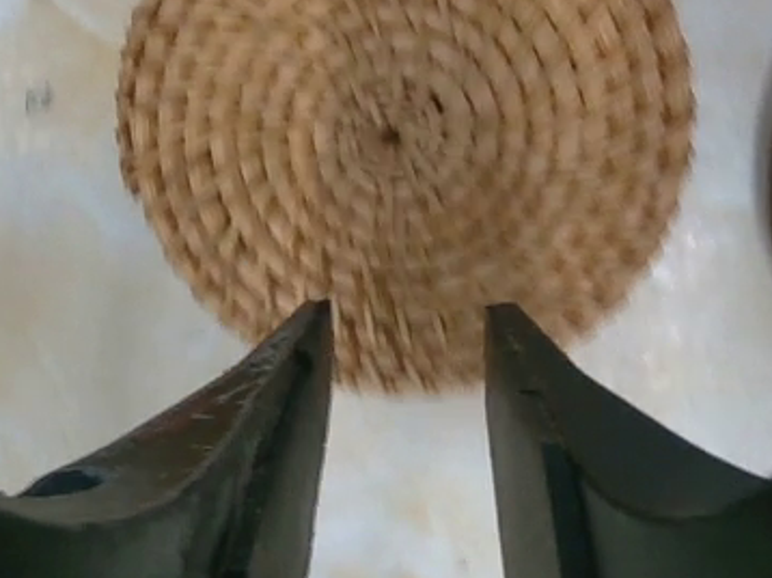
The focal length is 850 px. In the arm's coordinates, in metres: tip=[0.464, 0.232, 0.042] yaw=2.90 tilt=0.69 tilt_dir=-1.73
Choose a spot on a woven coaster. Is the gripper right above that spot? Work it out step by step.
Woven coaster: pixel (408, 100)
Going straight down, the gripper lands at: (413, 283)
Error right in the picture ≈ -0.002 m
Error up in the picture ≈ 0.036 m
Picture right, in the arm's axes = (cos(yaw), sin(yaw)) = (cos(2.90), sin(2.90)) = (-0.971, 0.239)
Picture up, in the arm's axes = (-sin(yaw), cos(yaw)) = (-0.239, -0.971)
Move = error right * picture right + error up * picture up = -0.002 * (-0.971, 0.239) + 0.036 * (-0.239, -0.971) = (-0.007, -0.035) m
New position = tip + move = (0.464, 0.232) + (-0.007, -0.035) = (0.457, 0.197) m
Distance to move = sqrt((-0.007)^2 + (-0.035)^2) = 0.036 m
Lined up (within 0.02 m)? 0.036 >= 0.02, so no
